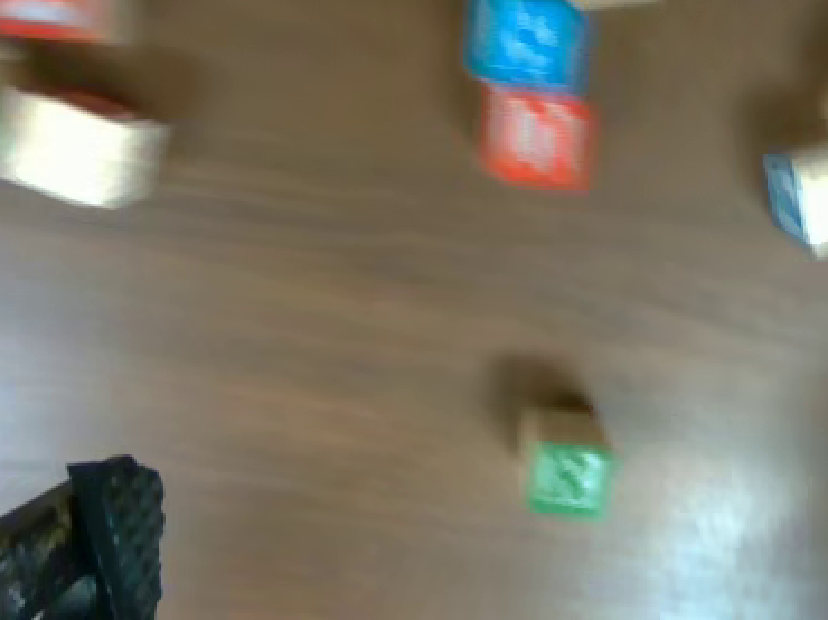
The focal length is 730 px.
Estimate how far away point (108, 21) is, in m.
0.249
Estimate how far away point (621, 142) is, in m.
0.277
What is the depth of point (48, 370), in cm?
28.6
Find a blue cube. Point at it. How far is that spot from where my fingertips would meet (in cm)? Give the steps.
Where the fingertips would meet: at (511, 493), depth ≈ 9.5 cm
Blue cube: at (529, 34), depth ≈ 23.6 cm
Forward = object depth − fingertip depth = 23.6 − 9.5 = 14.1 cm
Right of the fingertips ≈ 0.4 cm
Down from the fingertips ≈ -9.9 cm
Distance = √(forward² + right² + down²) = √(14.1² + 0.4² + (-9.9)²) = 17.2 cm
